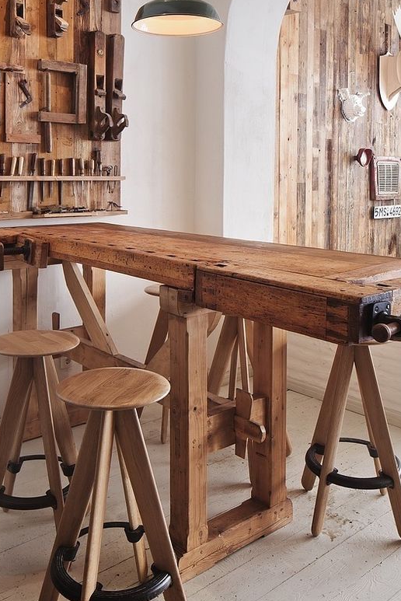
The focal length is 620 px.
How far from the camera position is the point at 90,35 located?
3.14 m

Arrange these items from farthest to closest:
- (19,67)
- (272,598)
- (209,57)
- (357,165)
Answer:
(357,165) > (209,57) > (19,67) > (272,598)

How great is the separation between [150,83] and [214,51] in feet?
1.34

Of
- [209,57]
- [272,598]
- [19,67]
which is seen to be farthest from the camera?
[209,57]

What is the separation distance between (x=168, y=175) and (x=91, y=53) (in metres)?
0.80

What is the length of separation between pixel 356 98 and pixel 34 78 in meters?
2.71

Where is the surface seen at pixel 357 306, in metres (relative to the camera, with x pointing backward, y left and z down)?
(-1.35, -0.34, 0.01)

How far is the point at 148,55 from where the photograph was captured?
3.42 metres

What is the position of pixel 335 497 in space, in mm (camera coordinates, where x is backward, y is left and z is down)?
(-2499, -533, 782)

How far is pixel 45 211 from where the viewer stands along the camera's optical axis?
9.90 feet

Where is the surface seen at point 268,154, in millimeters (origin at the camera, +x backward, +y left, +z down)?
(-3750, -410, -886)

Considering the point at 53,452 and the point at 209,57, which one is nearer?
the point at 53,452

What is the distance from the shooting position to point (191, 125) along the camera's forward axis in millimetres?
3660

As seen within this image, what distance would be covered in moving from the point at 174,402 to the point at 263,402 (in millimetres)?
347

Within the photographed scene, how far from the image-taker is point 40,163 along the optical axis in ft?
9.98

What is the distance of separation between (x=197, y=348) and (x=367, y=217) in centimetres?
351

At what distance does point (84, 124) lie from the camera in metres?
3.18

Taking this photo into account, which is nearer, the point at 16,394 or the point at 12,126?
the point at 16,394

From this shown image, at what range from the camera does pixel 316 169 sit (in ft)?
14.6

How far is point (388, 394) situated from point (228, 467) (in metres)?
1.03

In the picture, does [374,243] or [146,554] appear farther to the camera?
[374,243]

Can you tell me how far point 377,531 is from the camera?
2.27 m

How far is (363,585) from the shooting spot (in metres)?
1.97
